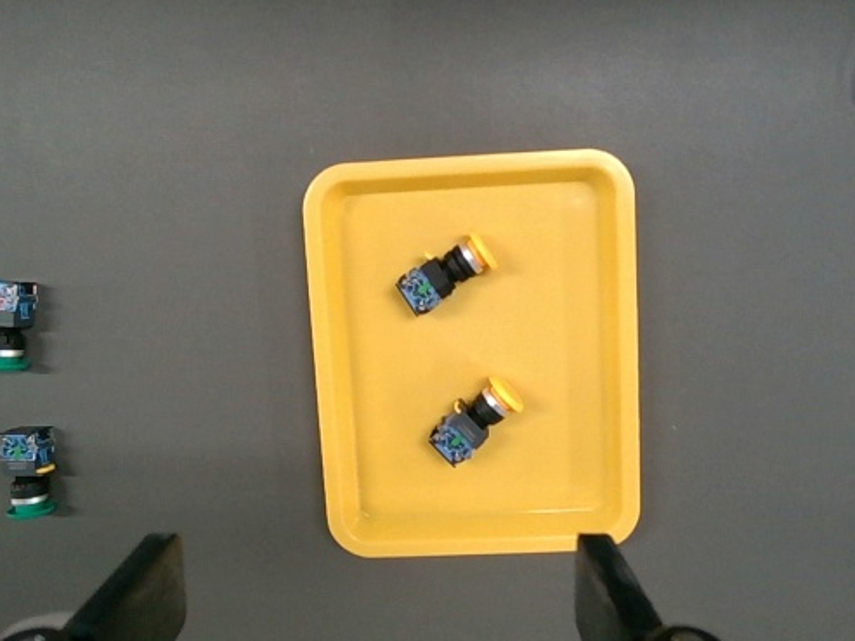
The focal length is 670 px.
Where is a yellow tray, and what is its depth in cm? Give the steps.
Pixel: (547, 323)
Edge pixels: (466, 156), (487, 552)
Size in pixels = √((487 - 466)² + (552 - 156)²) = 397 px
Real size ≈ 33.3 cm
Depth = focal length · real size / size in pixels = 670 · 33.3 / 397 = 56.2 cm
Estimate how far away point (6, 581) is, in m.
0.637
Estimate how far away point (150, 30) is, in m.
0.566
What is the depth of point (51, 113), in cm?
58.0
